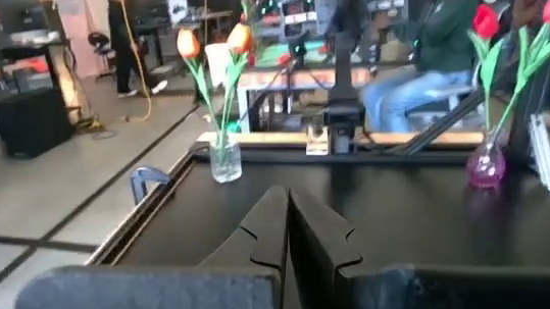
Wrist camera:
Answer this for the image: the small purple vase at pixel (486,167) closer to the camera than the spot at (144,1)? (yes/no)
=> Yes
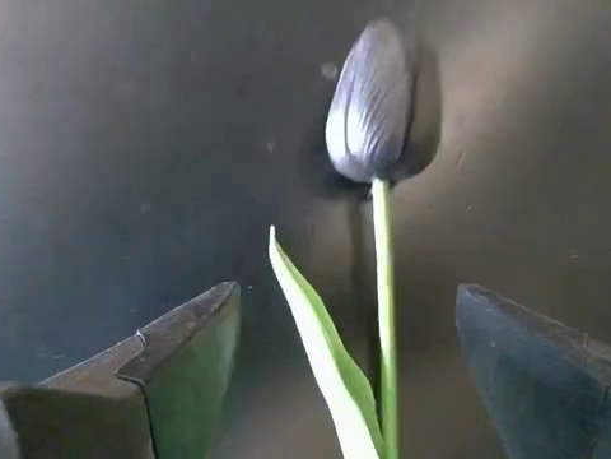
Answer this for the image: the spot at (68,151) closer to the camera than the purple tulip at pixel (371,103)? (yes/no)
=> No
